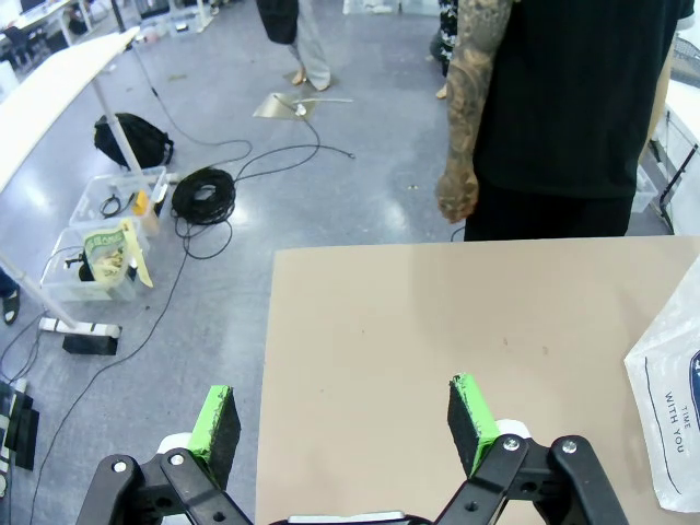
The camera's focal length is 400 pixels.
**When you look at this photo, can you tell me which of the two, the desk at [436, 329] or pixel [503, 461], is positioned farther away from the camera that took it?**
desk at [436, 329]

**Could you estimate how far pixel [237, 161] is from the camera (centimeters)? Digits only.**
223.1

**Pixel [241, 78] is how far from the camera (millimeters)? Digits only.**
2897

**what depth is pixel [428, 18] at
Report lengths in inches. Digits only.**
137.1

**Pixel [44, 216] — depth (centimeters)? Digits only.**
221.7

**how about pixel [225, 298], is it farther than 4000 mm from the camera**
No.

